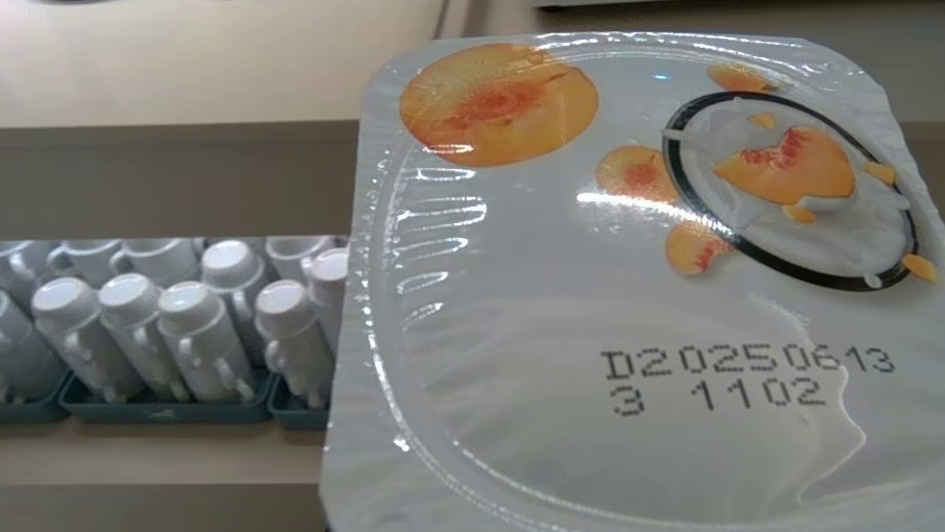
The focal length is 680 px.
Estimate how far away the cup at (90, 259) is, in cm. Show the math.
Physical size ~ 6.9 cm
Edge pixels: (52, 252), (112, 264)
Size in pixels = sqrt((112 - 52)**2 + (264 - 252)**2) = 61 px
Distance = focal length * physical size / size in pixels = 680 * 6.9 / 61 = 76.9 cm
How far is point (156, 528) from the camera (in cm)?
90.0
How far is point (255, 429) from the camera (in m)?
0.86
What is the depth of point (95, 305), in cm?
79.5
